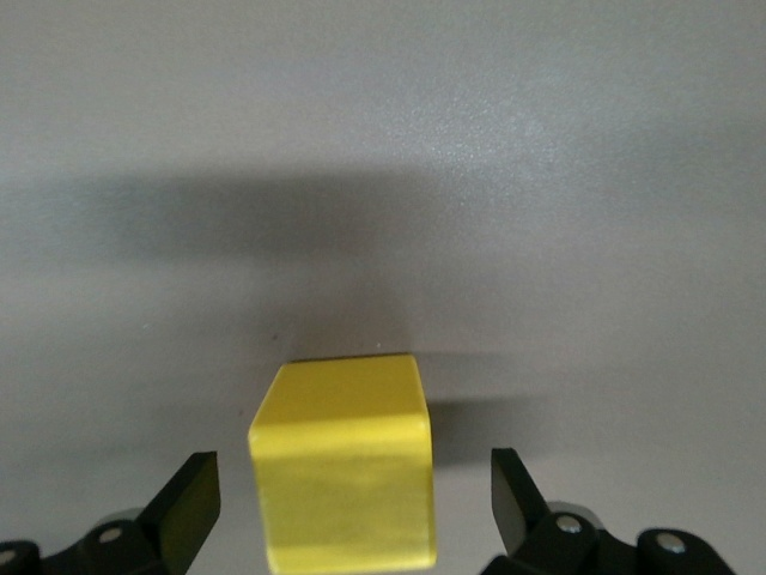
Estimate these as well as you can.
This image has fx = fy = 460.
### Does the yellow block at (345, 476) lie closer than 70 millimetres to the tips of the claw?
Yes.

